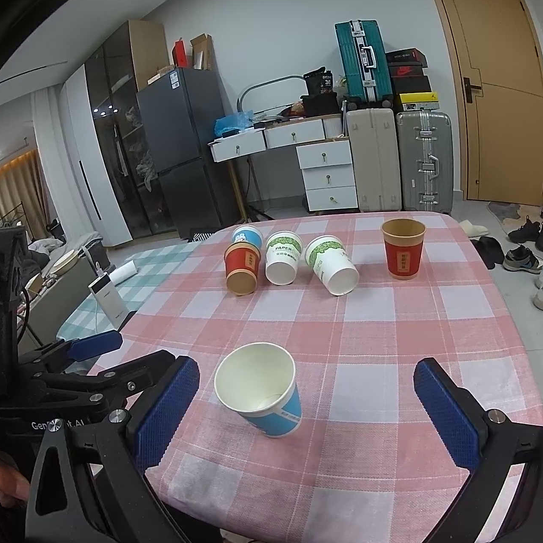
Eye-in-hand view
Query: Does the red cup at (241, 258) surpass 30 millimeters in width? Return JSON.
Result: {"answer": true}
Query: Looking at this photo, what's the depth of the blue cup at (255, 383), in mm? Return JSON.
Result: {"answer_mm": 249}
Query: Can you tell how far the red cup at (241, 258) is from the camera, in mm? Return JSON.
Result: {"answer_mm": 456}
